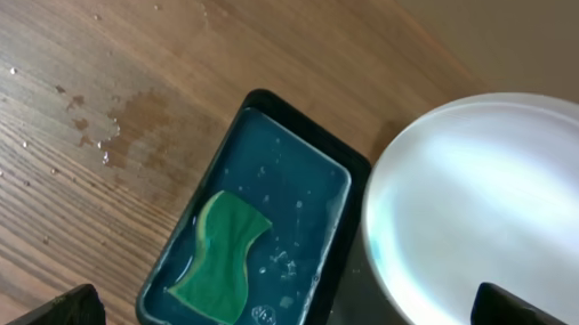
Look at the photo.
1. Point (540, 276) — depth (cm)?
22.1
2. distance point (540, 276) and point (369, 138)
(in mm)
322
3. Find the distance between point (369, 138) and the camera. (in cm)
52.4
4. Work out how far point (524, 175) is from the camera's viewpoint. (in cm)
22.1
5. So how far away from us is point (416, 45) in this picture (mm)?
623
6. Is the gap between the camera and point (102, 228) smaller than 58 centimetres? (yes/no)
yes
